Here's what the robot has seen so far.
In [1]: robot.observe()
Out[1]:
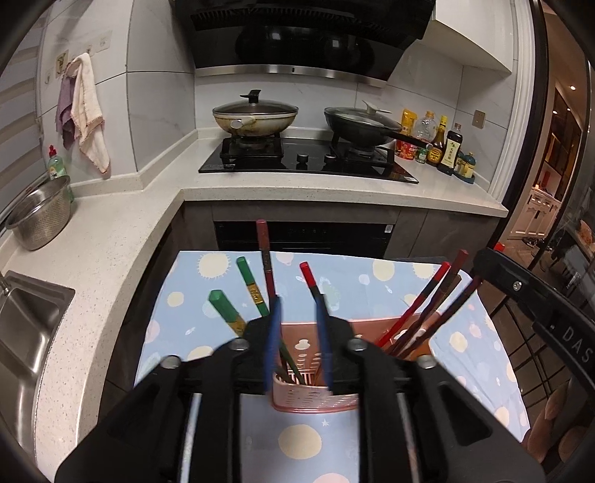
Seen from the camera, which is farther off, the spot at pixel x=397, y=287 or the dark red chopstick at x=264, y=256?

the spot at pixel x=397, y=287

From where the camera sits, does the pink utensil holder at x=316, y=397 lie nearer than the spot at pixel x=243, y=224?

yes

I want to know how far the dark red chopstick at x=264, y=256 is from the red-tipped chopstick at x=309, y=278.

1.5 inches

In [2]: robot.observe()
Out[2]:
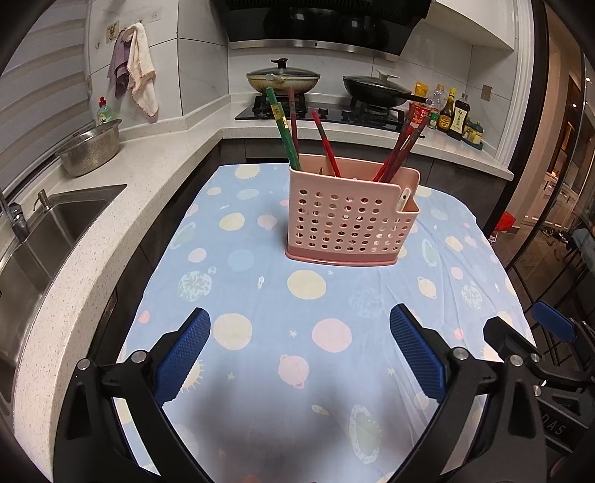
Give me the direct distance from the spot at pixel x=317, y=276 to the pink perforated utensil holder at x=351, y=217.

3.9 inches

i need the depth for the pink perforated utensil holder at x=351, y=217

11.3 inches

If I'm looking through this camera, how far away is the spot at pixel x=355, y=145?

28.2 inches

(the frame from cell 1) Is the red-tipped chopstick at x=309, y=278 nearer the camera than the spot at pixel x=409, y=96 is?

yes

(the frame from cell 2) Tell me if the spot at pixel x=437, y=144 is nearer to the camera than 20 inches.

no

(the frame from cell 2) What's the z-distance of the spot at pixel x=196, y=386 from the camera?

7.8 inches

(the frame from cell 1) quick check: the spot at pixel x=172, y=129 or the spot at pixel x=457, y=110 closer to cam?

the spot at pixel x=172, y=129

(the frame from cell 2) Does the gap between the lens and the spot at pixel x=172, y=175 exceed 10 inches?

yes

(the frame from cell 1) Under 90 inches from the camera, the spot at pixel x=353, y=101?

yes

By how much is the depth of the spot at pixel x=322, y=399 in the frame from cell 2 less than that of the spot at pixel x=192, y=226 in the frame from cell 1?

17.8 inches

